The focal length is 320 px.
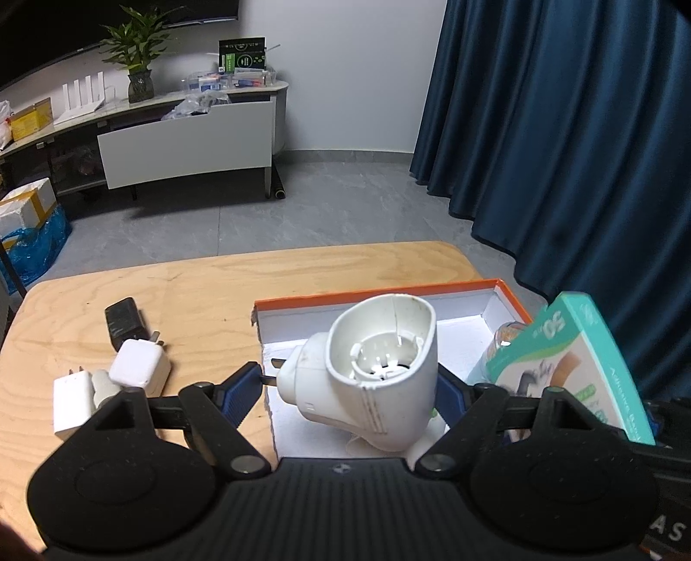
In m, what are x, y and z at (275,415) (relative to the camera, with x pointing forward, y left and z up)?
(0.183, 0.043, -0.073)

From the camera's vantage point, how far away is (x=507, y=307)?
0.23 m

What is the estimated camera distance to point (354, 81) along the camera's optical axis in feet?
3.41

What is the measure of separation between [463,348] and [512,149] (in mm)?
820

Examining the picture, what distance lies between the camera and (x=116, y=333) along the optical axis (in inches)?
7.38

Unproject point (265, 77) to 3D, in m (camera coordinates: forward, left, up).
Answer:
(0.809, 0.249, 0.685)

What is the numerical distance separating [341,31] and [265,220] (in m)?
0.77

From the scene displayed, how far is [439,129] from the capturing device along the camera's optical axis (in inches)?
42.38

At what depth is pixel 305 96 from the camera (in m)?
1.05

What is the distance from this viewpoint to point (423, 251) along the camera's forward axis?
0.33 m

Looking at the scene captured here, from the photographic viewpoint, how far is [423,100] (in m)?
1.15

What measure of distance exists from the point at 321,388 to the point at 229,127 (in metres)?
0.83

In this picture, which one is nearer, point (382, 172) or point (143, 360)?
point (143, 360)

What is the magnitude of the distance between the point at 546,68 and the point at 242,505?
1008 mm

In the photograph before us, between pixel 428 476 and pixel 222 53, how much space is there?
1.20m

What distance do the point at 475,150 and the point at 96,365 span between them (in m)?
1.11

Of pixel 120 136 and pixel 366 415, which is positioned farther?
pixel 120 136

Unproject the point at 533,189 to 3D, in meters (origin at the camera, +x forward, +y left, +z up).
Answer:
(0.804, -0.562, 0.321)

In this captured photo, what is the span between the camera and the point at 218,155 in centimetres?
77.2

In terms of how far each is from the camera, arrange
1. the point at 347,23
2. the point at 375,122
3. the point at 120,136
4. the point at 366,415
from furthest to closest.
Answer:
1. the point at 375,122
2. the point at 347,23
3. the point at 120,136
4. the point at 366,415

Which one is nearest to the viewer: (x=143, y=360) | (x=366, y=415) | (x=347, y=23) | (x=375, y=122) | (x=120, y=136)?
(x=366, y=415)

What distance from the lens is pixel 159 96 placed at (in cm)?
72.9
